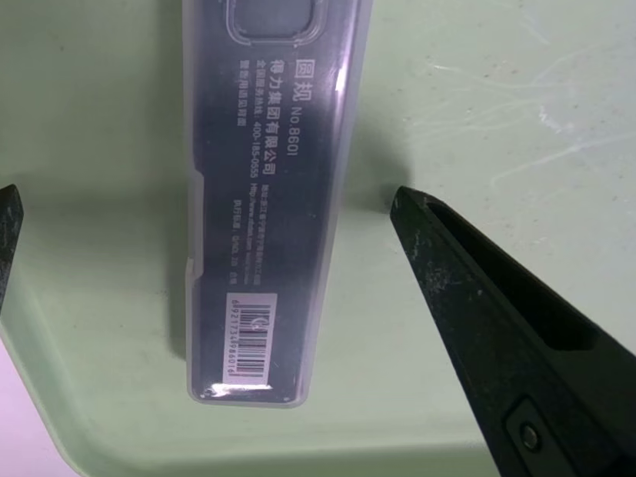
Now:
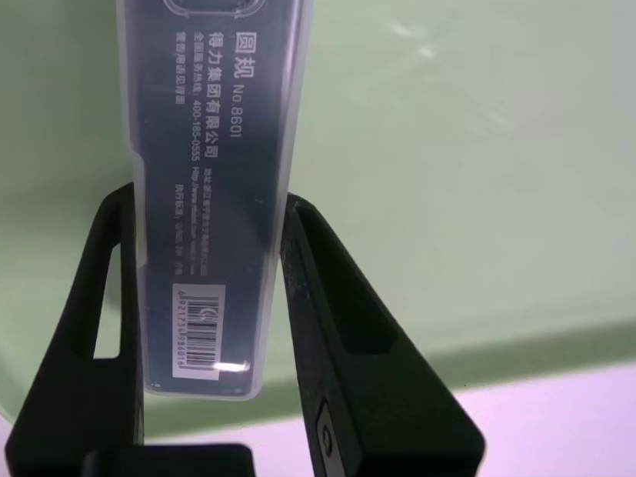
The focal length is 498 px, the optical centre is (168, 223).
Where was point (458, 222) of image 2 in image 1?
hidden
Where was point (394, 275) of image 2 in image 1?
hidden
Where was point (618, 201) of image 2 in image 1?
out of view
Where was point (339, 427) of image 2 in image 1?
on the gripper
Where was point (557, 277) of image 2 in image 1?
out of view
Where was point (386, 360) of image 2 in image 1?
on the gripper
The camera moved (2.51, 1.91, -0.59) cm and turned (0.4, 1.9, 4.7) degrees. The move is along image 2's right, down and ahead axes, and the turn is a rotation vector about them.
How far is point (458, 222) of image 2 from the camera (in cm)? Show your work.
Same point in image 1: hidden, so can't triangulate
Estimated depth ≈ 14.9 cm
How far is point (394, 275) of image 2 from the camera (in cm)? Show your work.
Same point in image 1: hidden, so can't triangulate
Estimated depth ≈ 15.9 cm
